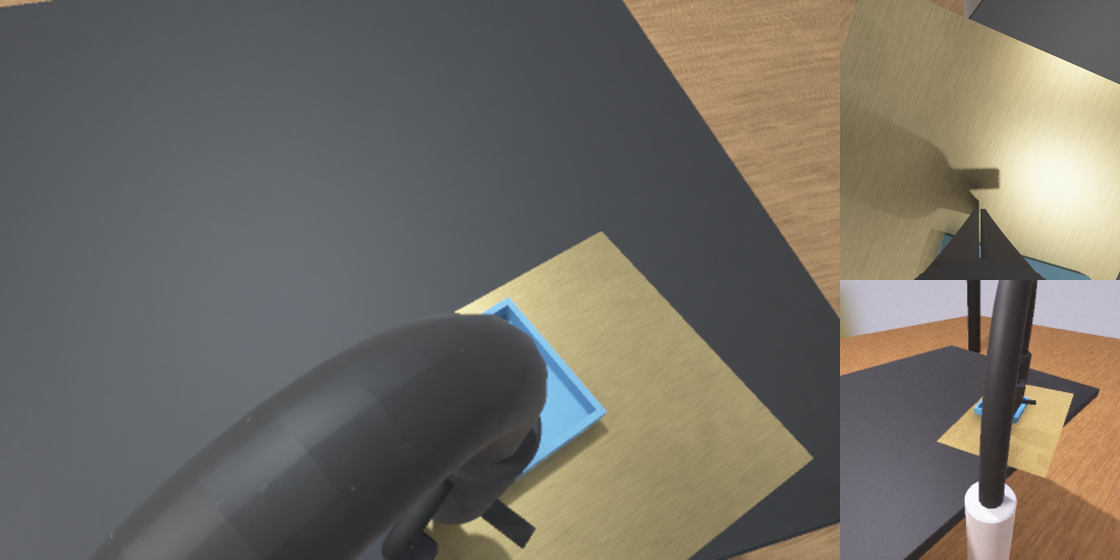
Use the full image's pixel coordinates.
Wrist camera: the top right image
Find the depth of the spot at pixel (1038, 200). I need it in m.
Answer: 0.142 metres
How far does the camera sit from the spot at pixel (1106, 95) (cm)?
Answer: 13.8 centimetres
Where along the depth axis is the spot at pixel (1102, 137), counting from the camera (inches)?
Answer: 5.5 inches
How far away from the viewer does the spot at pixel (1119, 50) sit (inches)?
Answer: 5.4 inches
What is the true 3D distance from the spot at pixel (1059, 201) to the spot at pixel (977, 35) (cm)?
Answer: 14.3 centimetres
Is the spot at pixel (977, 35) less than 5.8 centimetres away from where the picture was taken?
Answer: no
